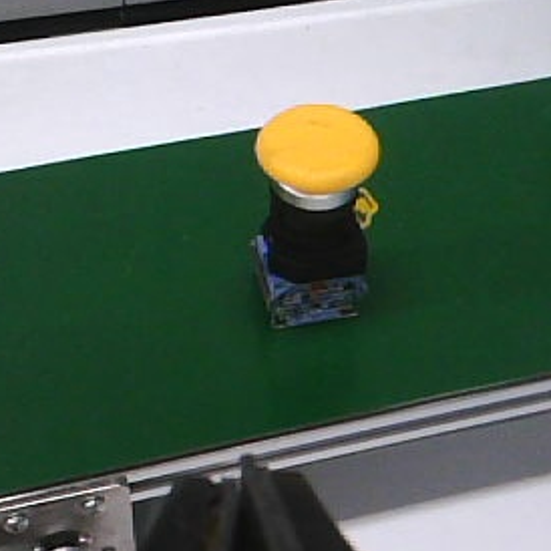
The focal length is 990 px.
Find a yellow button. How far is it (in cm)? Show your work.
Position in the image: (318, 147)
Opposite edges: (256, 149), (379, 149)
Span in pixels = 379 - 256 = 123 px
True span ~ 3.8 cm
Depth = focal length * true span / span in pixels = 990 * 3.8 / 123 = 30.6 cm
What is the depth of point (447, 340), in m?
0.351
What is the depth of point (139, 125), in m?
0.529
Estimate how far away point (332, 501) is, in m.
0.376
